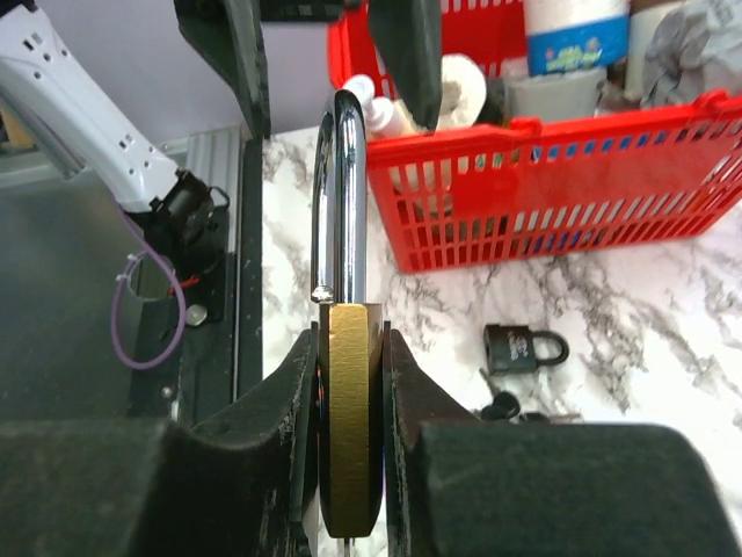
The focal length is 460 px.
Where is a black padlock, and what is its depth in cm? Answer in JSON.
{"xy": [508, 345], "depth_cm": 48.8}
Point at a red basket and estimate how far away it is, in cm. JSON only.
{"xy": [524, 190], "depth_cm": 44.4}
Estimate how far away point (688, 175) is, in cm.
44.4
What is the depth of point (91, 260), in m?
0.666
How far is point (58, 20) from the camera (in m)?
0.626
